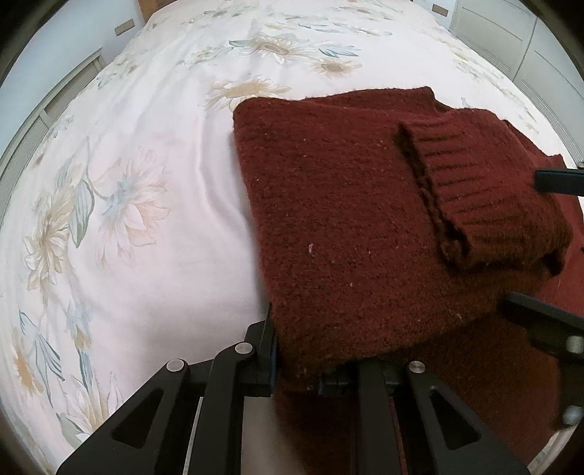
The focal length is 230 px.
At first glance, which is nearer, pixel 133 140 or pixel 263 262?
pixel 263 262

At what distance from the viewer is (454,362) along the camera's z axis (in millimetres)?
82

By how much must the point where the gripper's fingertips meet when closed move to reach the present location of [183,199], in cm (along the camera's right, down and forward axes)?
(-7.3, -6.6, 0.6)

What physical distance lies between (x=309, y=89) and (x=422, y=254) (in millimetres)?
188

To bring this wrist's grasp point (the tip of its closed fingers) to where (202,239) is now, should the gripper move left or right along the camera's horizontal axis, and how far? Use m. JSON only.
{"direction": "left", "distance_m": 0.054}

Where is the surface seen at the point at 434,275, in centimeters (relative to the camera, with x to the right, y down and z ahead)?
(6.6, 1.4, 8.9)

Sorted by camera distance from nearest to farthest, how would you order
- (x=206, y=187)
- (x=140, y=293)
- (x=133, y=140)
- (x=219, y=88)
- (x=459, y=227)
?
(x=459, y=227)
(x=140, y=293)
(x=206, y=187)
(x=133, y=140)
(x=219, y=88)

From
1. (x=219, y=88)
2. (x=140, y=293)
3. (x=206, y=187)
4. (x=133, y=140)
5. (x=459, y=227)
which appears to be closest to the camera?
(x=459, y=227)

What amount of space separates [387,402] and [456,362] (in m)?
0.068

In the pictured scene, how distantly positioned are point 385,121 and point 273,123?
81mm

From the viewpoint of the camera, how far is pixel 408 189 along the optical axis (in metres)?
0.108

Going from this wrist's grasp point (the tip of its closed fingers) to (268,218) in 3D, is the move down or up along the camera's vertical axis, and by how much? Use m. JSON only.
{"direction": "up", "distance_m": 0.049}

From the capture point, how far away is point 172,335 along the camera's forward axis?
0.347 feet

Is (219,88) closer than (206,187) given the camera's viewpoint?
No

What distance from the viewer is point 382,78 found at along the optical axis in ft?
0.655

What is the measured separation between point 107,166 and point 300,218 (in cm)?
20.2

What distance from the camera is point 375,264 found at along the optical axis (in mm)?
93

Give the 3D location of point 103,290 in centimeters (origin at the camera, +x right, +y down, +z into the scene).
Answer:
(-13.1, 3.1, 11.2)

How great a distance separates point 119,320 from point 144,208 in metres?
0.080

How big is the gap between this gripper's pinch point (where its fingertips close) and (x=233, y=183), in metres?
0.086

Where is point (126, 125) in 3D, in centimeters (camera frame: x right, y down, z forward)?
(-19.5, -14.0, 17.9)

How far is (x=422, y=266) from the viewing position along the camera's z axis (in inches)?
3.58

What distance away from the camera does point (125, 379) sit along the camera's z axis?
0.092m

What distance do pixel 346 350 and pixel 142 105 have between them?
32.6cm

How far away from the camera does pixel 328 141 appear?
0.121 meters

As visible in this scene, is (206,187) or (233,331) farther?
(206,187)

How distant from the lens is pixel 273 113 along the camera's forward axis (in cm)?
12.8
